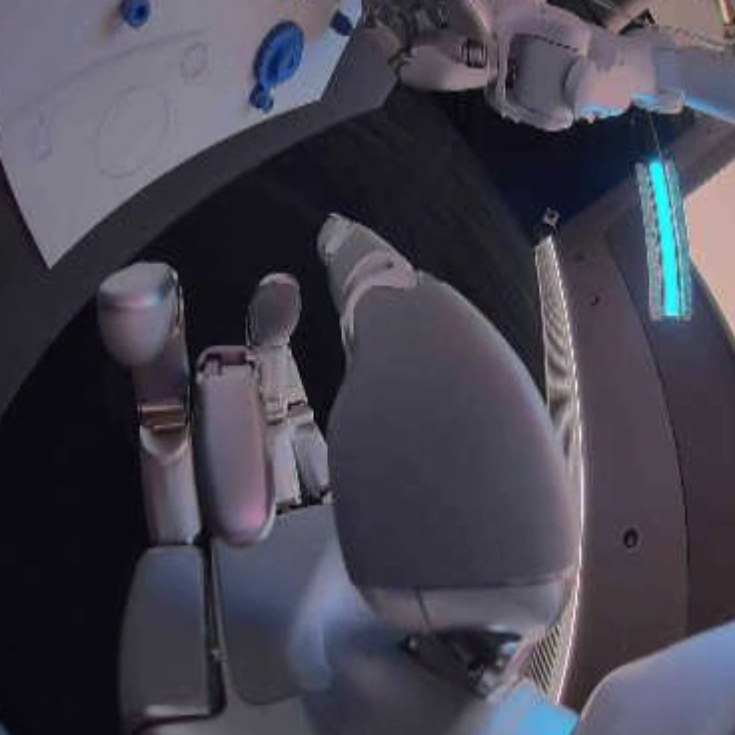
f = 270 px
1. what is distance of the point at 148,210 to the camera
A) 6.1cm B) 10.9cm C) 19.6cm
C)
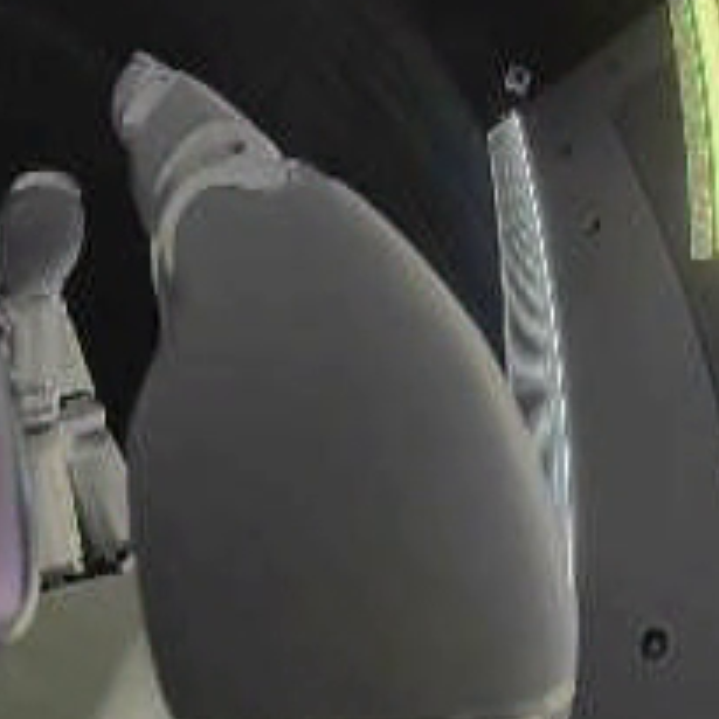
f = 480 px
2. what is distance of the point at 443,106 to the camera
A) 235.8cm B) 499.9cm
A)
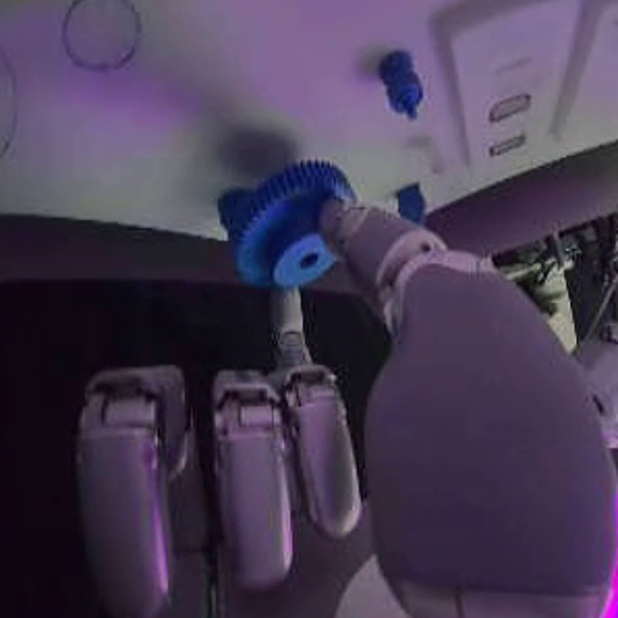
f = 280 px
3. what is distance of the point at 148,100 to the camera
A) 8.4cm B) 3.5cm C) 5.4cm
A)
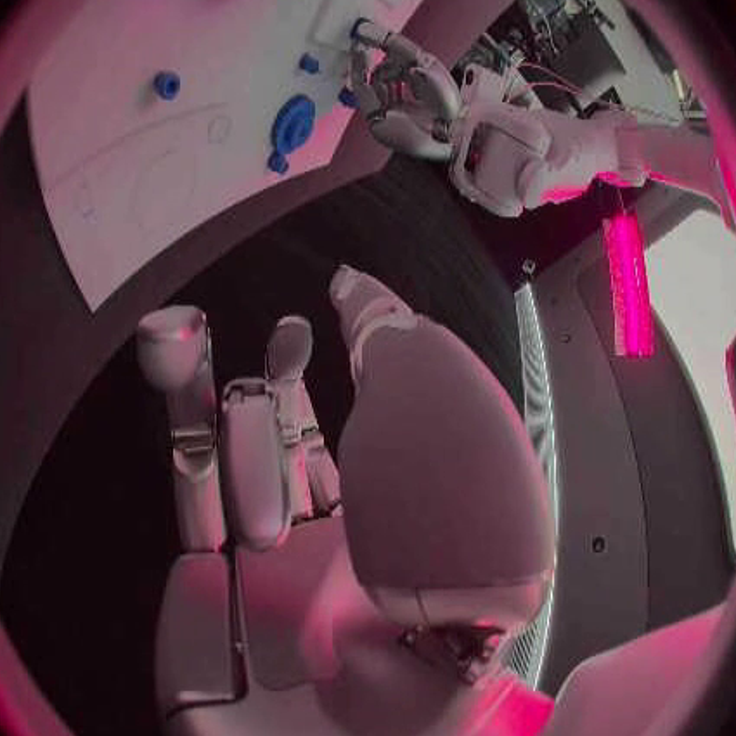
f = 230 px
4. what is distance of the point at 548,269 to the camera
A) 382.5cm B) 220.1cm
B)
